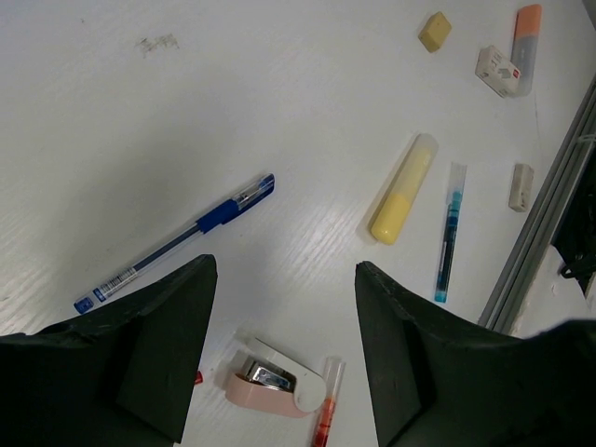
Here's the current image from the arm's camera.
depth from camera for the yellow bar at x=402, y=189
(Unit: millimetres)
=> 319
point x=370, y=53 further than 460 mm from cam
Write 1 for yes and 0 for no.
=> 0
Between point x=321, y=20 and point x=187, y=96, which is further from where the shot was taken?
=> point x=321, y=20
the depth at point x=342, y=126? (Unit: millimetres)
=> 308
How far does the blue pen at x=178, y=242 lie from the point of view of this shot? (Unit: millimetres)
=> 235
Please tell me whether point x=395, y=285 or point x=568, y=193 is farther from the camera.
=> point x=568, y=193
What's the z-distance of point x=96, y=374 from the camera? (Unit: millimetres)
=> 63
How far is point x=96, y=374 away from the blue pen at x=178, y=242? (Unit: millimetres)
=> 178
